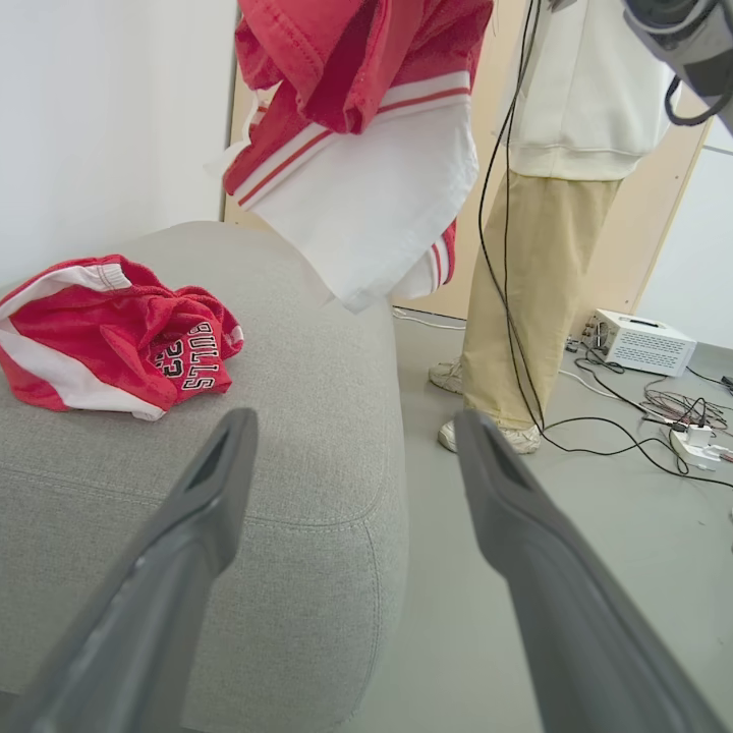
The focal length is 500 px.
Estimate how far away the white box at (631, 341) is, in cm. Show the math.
True size ≈ 40.2 cm
Edge pixels: (594, 331), (689, 358)
Apparent size = √((689 - 594)² + (358 - 331)²) = 99 px
Distance = focal length · true size / apparent size = 500 · 40.2 / 99 = 203.0 cm
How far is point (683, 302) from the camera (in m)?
2.326
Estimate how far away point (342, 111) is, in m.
0.248
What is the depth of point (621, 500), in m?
1.142
